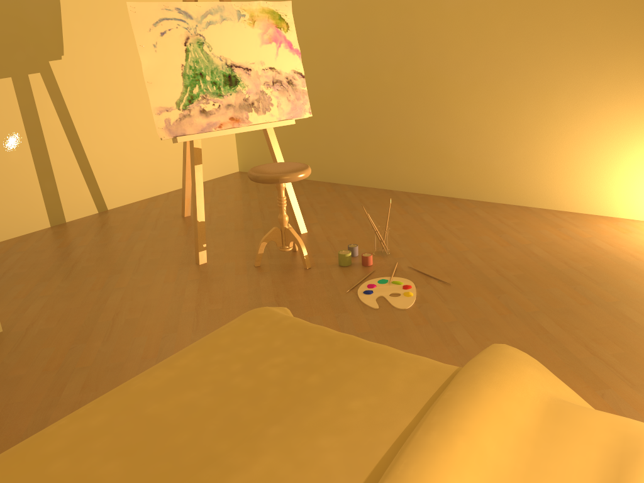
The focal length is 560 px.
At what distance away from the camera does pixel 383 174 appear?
463 centimetres

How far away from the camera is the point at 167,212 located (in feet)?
14.3

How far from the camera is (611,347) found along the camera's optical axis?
2.19m

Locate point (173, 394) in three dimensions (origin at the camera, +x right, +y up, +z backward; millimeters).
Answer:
(-352, -361, -1320)

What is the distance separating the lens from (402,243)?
343cm

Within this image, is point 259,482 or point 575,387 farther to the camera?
point 575,387

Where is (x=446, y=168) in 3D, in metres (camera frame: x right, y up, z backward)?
(0.96, 0.56, -4.28)

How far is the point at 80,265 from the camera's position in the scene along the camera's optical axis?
3368 millimetres

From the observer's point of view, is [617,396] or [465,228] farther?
[465,228]

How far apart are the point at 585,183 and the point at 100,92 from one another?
360 centimetres

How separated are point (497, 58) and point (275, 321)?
2954mm

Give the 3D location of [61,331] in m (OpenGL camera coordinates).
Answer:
(-1.20, -0.42, -2.57)

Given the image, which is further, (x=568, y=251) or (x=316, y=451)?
(x=568, y=251)

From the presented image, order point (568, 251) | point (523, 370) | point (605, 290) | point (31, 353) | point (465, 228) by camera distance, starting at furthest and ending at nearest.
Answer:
point (465, 228)
point (568, 251)
point (605, 290)
point (31, 353)
point (523, 370)

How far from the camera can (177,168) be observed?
5.02 metres

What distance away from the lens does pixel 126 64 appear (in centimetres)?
444

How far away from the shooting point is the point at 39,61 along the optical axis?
390cm

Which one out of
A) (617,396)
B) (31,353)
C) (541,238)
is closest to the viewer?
(617,396)

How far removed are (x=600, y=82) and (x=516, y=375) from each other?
290cm

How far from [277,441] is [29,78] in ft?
12.1

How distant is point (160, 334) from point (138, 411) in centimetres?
126

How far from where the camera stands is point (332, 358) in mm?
1431

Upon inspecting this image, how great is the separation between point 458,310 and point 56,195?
312 centimetres
